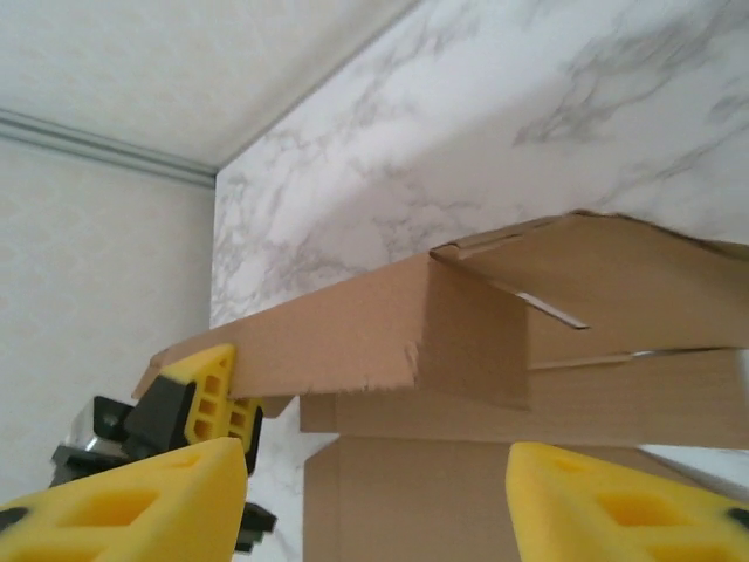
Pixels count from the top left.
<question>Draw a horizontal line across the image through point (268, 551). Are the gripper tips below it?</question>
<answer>No</answer>
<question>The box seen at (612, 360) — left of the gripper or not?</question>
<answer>No</answer>
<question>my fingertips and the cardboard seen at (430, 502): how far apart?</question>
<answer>Roughly 28.1 cm</answer>
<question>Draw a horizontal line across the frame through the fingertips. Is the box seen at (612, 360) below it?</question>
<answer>No</answer>
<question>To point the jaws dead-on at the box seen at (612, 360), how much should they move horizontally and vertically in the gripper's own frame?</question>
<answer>Right: 12.9 cm and down: 7.1 cm</answer>
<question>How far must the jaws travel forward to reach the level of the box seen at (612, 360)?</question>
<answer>Roughly 14.4 cm</answer>
